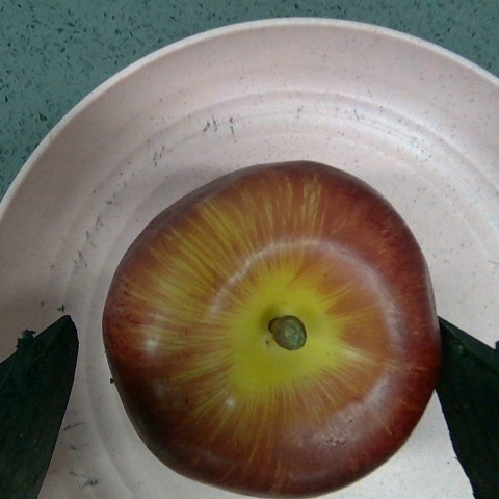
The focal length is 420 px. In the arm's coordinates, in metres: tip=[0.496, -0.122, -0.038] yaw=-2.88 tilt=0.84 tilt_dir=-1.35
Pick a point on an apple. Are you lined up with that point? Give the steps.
Apple: pixel (276, 333)
Going straight down, the gripper lands at: (249, 330)
Gap right in the picture ≈ 0.001 m
Gap up in the picture ≈ -0.004 m
Picture right, in the arm's axes = (cos(yaw), sin(yaw)) = (cos(-2.88), sin(-2.88)) = (-0.966, -0.259)
Picture up, in the arm's axes = (-sin(yaw), cos(yaw)) = (0.259, -0.966)
Move = gap right * picture right + gap up * picture up = 0.001 * (-0.966, -0.259) + (-0.004) * (0.259, -0.966) = (-0.002, 0.004) m
Target = tip + move = (0.496, -0.122) + (-0.002, 0.004) = (0.494, -0.118) m
Length of the move = sqrt((-0.002)^2 + 0.004^2) = 0.004 m
Lined up (within 0.02 m)? 0.004 < 0.02, so yes
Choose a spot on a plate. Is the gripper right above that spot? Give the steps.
Plate: pixel (188, 136)
Going straight down, the gripper lands at: (249, 330)
Gap right in the picture ≈ -0.016 m
Gap up in the picture ≈ 0.073 m
Picture right, in the arm's axes = (cos(yaw), sin(yaw)) = (cos(-2.88), sin(-2.88)) = (-0.966, -0.259)
Picture up, in the arm's axes = (-sin(yaw), cos(yaw)) = (0.259, -0.966)
Move = gap right * picture right + gap up * picture up = -0.016 * (-0.966, -0.259) + 0.073 * (0.259, -0.966) = (0.034, -0.066) m
Target = tip + move = (0.496, -0.122) + (0.034, -0.066) = (0.530, -0.188) m
Length of the move = sqrt(0.034^2 + (-0.066)^2) = 0.074 m
Lined up (within 0.02 m)? 0.074 >= 0.02, so no
